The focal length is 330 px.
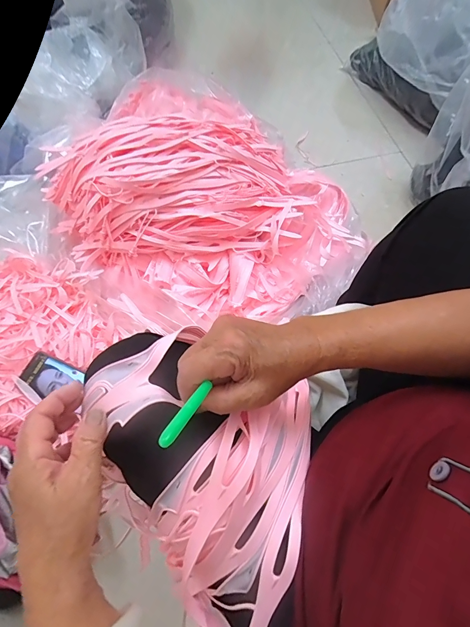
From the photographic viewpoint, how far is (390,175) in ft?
3.127

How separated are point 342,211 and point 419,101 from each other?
0.493m

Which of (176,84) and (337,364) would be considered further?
(176,84)

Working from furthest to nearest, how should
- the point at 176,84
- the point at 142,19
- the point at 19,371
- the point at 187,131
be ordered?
the point at 142,19
the point at 176,84
the point at 187,131
the point at 19,371

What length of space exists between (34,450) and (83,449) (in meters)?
0.034

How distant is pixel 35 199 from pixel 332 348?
81.3 centimetres

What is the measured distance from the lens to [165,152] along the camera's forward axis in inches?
27.04

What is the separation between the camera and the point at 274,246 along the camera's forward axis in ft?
2.413

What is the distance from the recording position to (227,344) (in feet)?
0.785

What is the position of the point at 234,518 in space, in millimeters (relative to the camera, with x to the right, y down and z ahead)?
(0, 162, 262)

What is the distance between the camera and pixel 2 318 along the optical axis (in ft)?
2.127

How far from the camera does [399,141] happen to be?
1013 mm

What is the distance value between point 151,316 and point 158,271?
109 millimetres

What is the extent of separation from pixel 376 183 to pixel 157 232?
0.646 m

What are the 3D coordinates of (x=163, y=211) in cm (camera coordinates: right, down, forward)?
(-14.9, -21.3, 69.9)

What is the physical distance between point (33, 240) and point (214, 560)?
76.3 centimetres

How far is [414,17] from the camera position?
879mm

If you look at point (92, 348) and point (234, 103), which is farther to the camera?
point (234, 103)

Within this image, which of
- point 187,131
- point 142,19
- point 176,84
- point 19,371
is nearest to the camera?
point 19,371

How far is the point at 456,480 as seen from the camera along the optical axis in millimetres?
188

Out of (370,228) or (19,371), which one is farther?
(370,228)

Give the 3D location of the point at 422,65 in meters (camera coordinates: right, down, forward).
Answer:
(0.520, -0.686, 0.922)

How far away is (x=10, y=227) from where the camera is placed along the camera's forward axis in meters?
0.777
